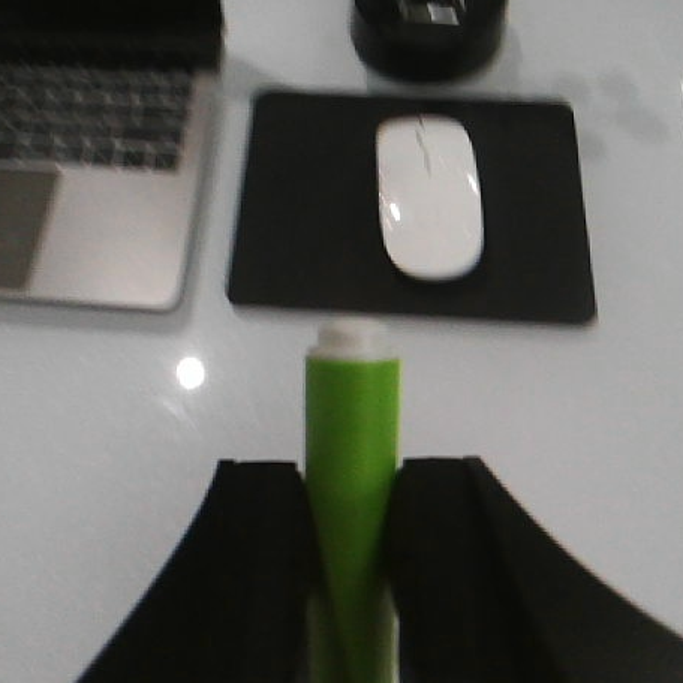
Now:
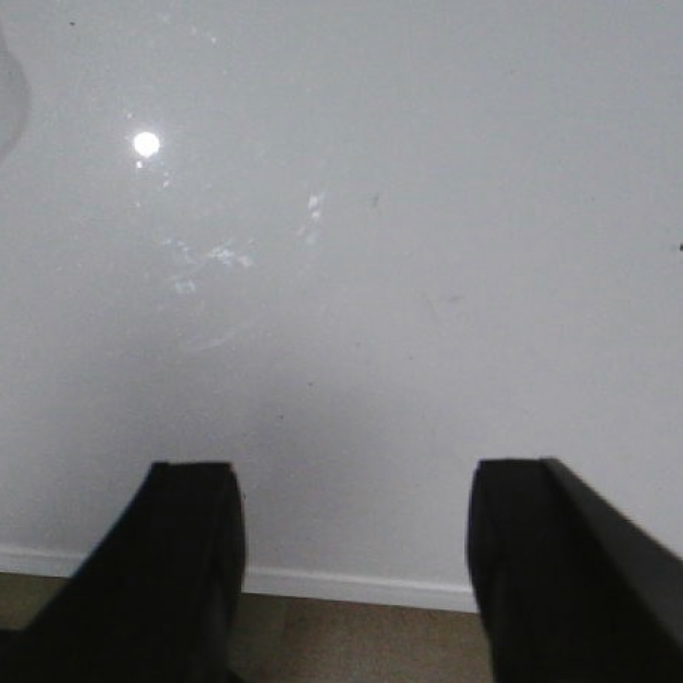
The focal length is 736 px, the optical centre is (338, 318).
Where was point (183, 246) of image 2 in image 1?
out of view
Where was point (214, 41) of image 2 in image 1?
out of view
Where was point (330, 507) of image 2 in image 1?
out of view
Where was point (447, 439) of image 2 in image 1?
out of view
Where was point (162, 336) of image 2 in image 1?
out of view
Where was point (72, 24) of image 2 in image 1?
out of view
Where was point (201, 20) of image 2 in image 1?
out of view
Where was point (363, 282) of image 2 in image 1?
out of view
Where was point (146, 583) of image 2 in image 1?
on the gripper
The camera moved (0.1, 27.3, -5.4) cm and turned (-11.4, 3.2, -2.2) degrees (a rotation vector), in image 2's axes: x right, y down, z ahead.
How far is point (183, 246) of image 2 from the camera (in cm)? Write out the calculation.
In image 1: out of view, so can't triangulate
Depth by eye ≈ 34.8 cm
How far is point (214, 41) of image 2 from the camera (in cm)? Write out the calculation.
In image 1: out of view, so can't triangulate
Depth by eye ≈ 38.6 cm
